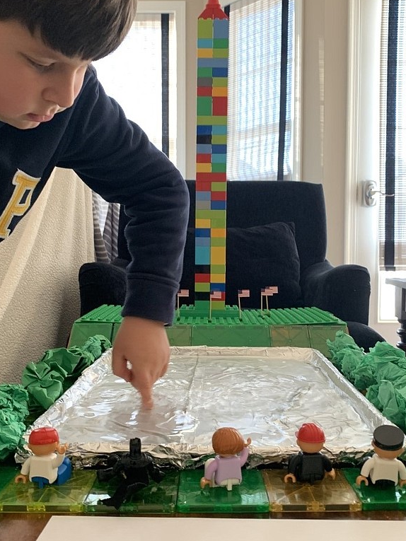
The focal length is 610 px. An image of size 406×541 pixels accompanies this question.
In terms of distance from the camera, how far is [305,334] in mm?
1122

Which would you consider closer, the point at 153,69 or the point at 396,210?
the point at 396,210

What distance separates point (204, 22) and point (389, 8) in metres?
2.14

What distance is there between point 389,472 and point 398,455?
0.02m

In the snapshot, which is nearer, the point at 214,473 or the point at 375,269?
the point at 214,473

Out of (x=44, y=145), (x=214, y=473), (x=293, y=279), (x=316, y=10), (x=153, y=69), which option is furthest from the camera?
(x=153, y=69)

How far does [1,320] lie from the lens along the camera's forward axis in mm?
1295

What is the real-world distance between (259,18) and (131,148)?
2.92 meters

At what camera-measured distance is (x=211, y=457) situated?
1.92 ft

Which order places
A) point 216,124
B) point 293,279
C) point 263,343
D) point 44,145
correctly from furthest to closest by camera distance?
point 293,279 → point 216,124 → point 263,343 → point 44,145

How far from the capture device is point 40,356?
1.54 meters

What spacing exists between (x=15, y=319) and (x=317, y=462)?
3.18 ft

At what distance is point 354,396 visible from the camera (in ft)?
2.55

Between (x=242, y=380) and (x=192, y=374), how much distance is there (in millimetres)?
82

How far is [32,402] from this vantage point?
80cm

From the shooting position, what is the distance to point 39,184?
86cm

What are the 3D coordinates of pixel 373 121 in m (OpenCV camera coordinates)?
(0.87, -0.76, 3.14)

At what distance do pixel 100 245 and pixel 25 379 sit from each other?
4.86ft

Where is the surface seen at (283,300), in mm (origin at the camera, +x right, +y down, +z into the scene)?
(281, 104, 2144)

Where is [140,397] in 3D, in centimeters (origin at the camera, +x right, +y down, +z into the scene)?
(-8, 17, 80)

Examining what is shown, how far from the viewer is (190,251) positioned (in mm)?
2142

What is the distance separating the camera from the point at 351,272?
1.88 meters

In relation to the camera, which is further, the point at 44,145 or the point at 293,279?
the point at 293,279
